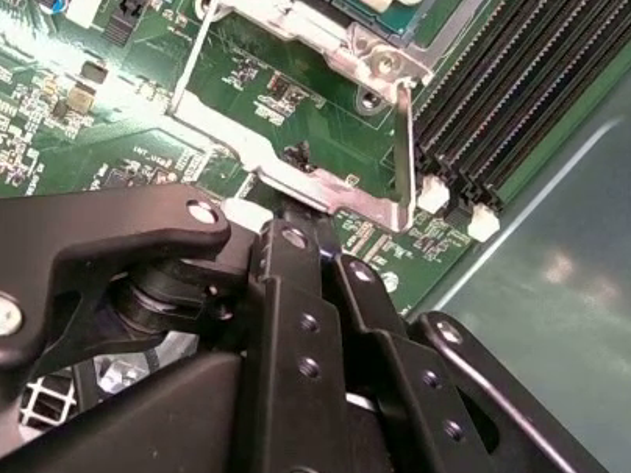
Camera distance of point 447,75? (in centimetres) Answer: 19.1 cm
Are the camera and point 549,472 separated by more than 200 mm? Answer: no
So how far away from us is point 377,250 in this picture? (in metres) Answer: 0.223 m
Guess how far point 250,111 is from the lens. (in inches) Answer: 7.5 in
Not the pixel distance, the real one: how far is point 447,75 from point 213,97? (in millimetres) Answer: 71 mm
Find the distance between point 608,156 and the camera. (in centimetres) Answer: 19.3 cm
